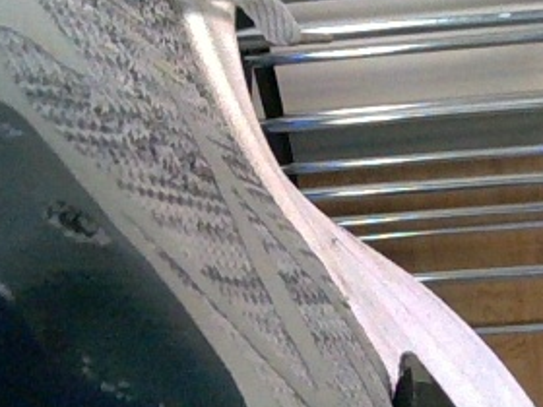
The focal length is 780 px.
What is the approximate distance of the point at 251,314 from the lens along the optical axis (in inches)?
2.92

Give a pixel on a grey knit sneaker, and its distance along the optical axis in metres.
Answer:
(167, 128), 0.084 metres

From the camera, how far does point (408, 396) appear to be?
86mm

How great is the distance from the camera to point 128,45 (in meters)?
0.086

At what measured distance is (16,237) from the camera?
0.061 meters

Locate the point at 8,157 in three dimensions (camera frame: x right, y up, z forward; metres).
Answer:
(-0.022, 0.004, 0.065)

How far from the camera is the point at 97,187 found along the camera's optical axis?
7.0 cm

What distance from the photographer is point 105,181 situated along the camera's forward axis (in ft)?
0.235

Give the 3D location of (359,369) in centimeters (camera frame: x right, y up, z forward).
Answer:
(1.0, -1.8, 8.4)

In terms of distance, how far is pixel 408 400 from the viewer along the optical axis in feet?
0.279

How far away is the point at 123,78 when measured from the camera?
0.082m
